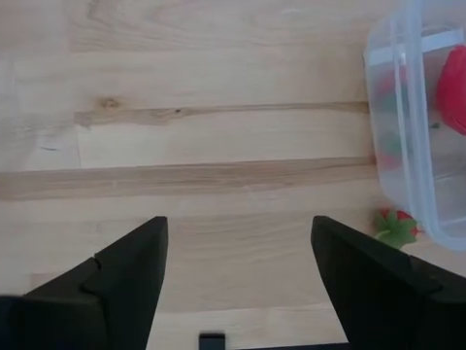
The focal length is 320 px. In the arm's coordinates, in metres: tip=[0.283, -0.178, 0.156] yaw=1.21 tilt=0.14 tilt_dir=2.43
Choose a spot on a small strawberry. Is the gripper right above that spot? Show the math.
Small strawberry: pixel (396, 224)
Spot straight below the gripper: (217, 158)
Error right in the image ~ 0.148 m
Error up in the image ~ -0.053 m
Image right, in the arm's axes = (cos(yaw), sin(yaw)) = (cos(1.21), sin(1.21)) = (0.353, 0.936)
Image up, in the arm's axes = (-sin(yaw), cos(yaw)) = (-0.936, 0.353)
Move = error right * image right + error up * image up = 0.148 * (0.353, 0.936) + (-0.053) * (-0.936, 0.353) = (0.102, 0.120) m
Goal = tip + move = (0.283, -0.178) + (0.102, 0.120) = (0.385, -0.058) m
Length of the move = sqrt(0.102**2 + 0.120**2) = 0.157 m
Lined up (within 0.02 m)? 0.157 >= 0.02, so no
